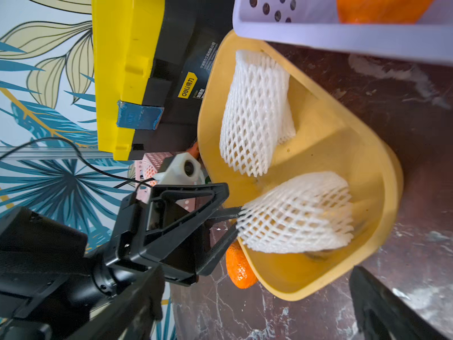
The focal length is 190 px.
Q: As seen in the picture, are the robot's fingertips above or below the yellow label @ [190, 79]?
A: The robot's fingertips appear below the yellow label @ [190, 79] in the picture.
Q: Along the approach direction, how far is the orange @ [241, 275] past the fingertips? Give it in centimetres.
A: 10.7 centimetres forward.
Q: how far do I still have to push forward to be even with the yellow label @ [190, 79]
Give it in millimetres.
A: 234 millimetres in the pointing direction.
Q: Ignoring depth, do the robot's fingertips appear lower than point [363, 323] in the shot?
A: No.
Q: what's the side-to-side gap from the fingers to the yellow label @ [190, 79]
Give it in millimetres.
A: Should be 95 millimetres to the left.
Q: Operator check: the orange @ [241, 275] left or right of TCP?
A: That's left.
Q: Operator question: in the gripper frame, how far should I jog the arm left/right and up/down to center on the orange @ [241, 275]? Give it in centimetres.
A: Move the gripper 1.9 centimetres to the left and 14.9 centimetres down.
